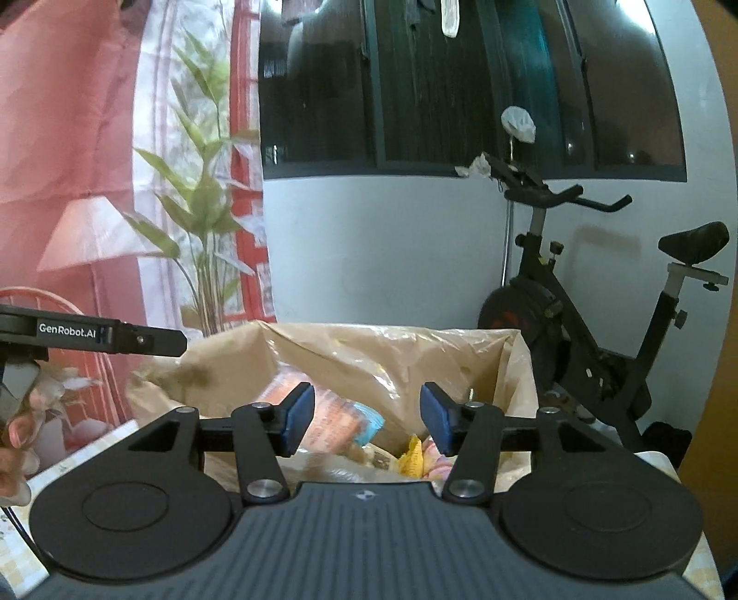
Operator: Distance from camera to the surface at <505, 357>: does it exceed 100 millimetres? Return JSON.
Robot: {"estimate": true}
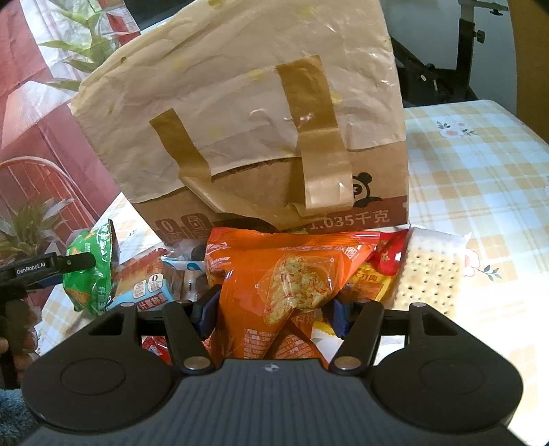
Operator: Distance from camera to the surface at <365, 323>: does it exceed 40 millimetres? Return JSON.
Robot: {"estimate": true}
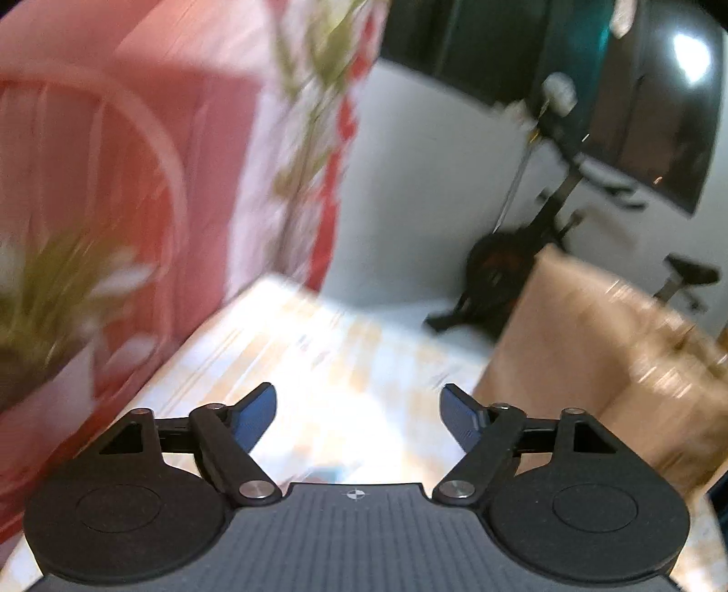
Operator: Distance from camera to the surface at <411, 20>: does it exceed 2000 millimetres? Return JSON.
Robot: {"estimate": false}
